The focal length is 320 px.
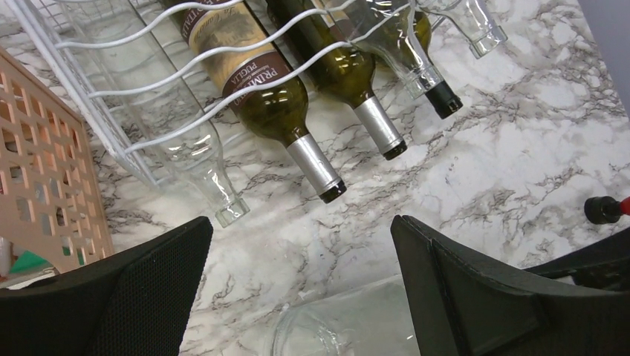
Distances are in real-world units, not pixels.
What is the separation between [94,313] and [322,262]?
0.292 meters

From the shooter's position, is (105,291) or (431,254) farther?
(431,254)

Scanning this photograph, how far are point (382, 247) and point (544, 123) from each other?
1.103 feet

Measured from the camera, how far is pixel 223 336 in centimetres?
31.0

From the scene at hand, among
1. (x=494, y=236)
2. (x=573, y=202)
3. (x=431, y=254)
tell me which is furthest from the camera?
(x=573, y=202)

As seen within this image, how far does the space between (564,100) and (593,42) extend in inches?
6.09

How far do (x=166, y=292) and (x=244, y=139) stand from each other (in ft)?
0.873

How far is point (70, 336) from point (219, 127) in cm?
30.6

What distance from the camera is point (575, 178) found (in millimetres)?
480

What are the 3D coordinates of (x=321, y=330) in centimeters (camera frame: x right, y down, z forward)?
(0.4, 15.6, 33.6)

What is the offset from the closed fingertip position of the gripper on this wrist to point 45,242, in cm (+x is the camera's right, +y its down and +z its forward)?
(-15.8, 1.8, 4.3)

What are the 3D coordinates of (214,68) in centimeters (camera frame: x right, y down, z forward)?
(-9.7, -10.6, 30.0)

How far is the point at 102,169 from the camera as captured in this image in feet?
1.018

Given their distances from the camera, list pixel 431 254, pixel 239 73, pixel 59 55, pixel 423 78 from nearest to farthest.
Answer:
pixel 431 254 < pixel 59 55 < pixel 423 78 < pixel 239 73

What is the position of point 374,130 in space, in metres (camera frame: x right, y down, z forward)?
(0.061, -0.056, 0.348)

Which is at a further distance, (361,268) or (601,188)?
(601,188)

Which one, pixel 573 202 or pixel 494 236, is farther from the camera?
pixel 573 202

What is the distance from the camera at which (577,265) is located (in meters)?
0.184

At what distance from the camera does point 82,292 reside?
6.7cm

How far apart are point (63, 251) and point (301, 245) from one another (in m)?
0.206

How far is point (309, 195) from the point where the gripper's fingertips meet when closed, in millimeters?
213

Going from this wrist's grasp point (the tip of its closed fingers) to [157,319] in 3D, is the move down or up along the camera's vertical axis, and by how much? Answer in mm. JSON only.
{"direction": "down", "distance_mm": 24}

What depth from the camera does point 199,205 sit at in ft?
1.078

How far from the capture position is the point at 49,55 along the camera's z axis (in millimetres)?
181

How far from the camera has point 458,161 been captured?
1.400 ft

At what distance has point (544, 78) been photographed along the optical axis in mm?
505

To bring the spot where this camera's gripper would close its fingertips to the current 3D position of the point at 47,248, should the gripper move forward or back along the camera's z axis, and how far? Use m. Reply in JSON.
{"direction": "forward", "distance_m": 0.045}
